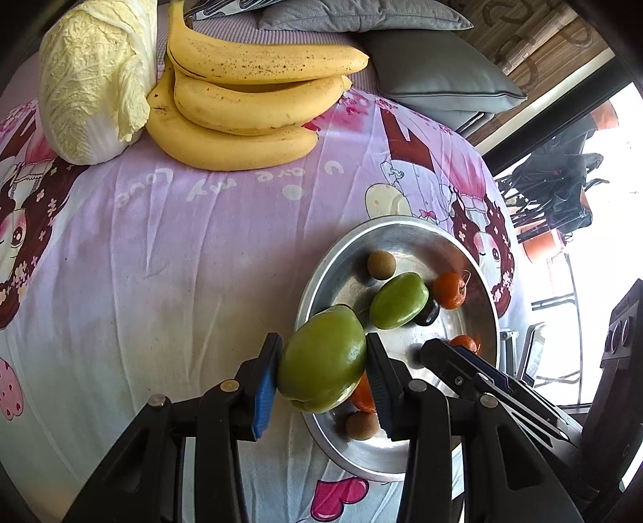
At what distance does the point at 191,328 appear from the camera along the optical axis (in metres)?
0.155

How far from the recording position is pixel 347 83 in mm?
221

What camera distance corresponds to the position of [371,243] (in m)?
0.205

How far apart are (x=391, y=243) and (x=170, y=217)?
19.4cm

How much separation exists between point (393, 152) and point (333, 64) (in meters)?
0.153

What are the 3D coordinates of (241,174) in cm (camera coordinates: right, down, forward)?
(-7.2, -9.2, 20.2)

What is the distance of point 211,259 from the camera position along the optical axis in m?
0.172

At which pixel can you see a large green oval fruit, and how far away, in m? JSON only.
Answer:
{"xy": [322, 362], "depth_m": 0.096}

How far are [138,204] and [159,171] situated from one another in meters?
0.035

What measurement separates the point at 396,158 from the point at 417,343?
22.5 centimetres

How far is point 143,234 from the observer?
6.10 inches

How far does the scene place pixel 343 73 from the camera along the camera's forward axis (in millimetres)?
171

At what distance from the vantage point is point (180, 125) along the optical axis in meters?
0.150

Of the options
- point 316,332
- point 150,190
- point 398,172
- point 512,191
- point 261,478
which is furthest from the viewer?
point 512,191

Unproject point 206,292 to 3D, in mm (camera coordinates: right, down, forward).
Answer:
(-83, 11, 165)

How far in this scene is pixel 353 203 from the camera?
223 millimetres

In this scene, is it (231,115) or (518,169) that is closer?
(231,115)

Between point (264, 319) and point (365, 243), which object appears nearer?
point (264, 319)
